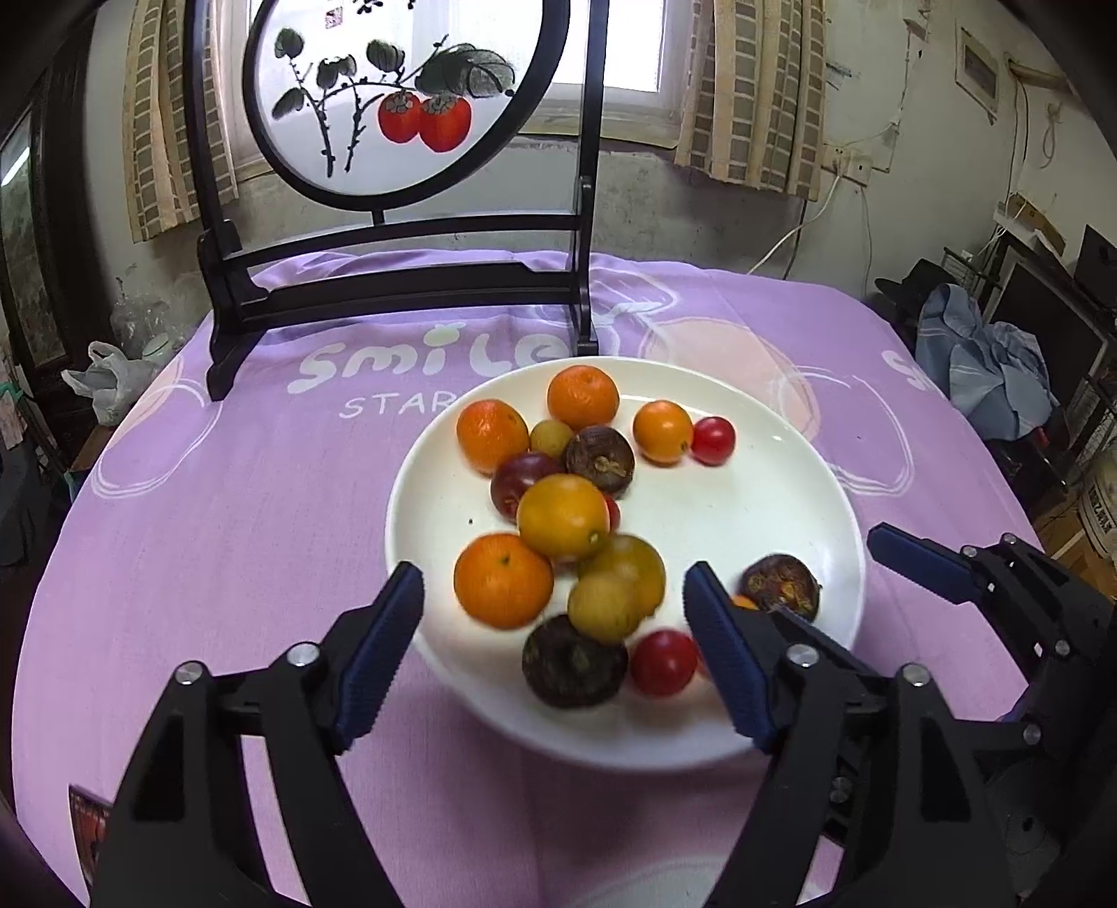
If the tangerine near 583,399 and the orange fruit near 502,584 were lined up directly in front of the lens without changing how far each is from it, which would be at least partly hidden, the tangerine near 583,399 or the orange fruit near 502,584? Answer: The tangerine.
Is the plate near 777,496 neither right of the centre nor in the exact middle of the photo? Answer: No.
